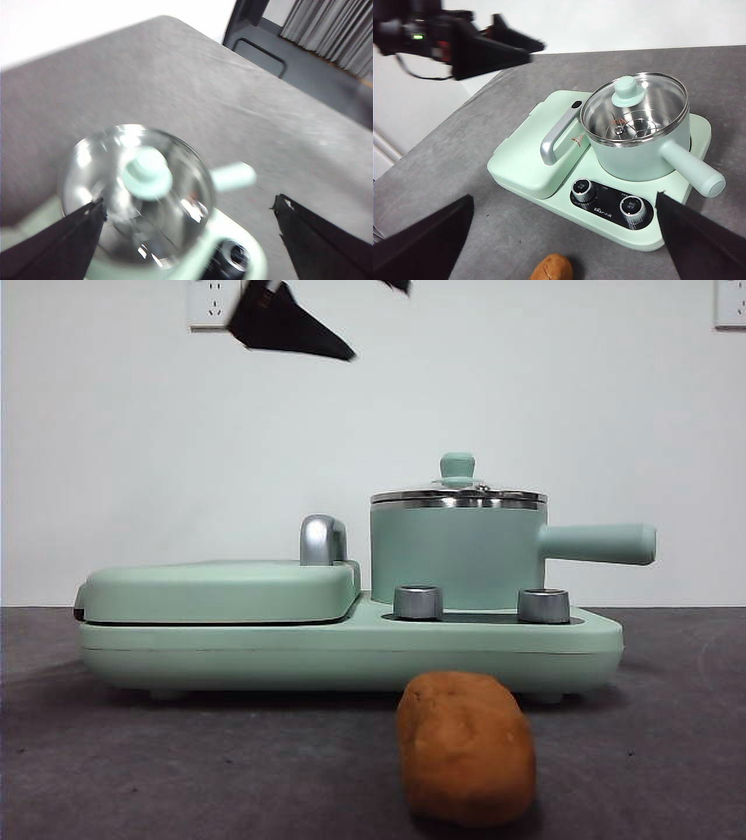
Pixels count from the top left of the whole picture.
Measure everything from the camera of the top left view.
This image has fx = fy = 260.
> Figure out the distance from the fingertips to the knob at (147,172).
Around 12.6 cm, I'd say.
